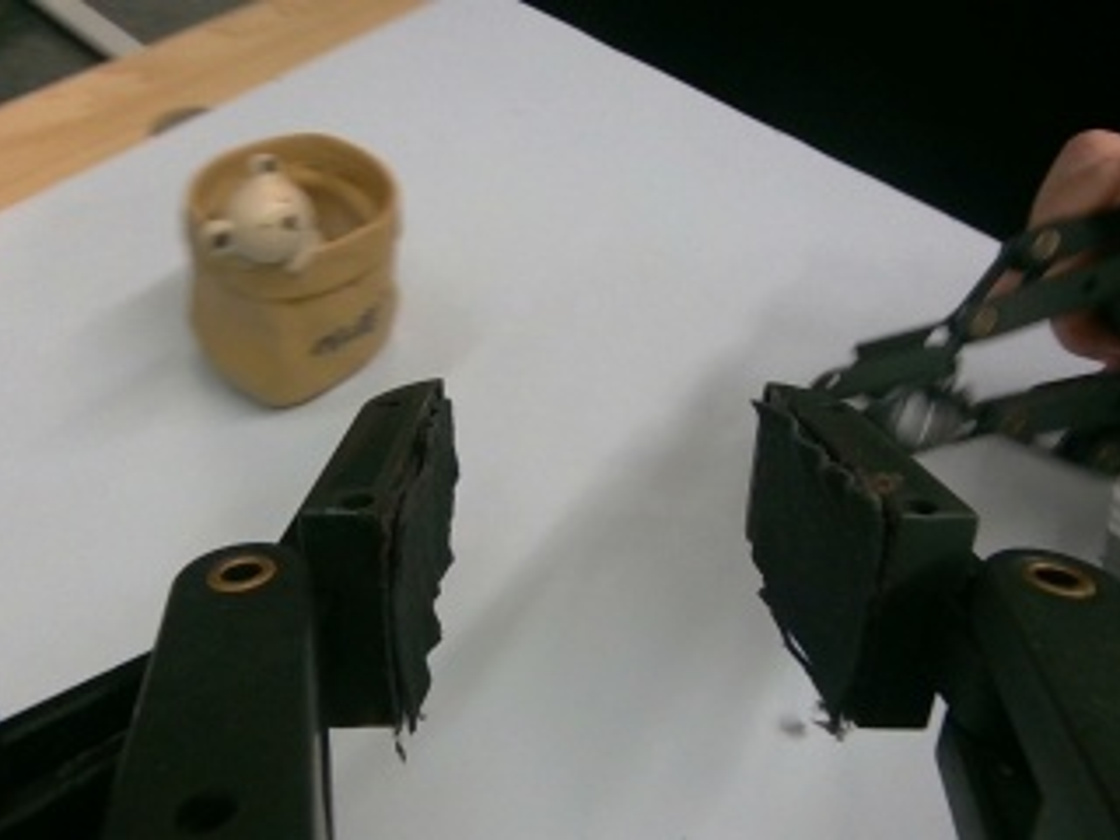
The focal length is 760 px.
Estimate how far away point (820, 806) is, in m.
0.26
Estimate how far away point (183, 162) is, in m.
0.39
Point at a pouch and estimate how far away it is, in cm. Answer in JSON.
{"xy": [295, 278], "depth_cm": 26.1}
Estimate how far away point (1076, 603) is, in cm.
6.4
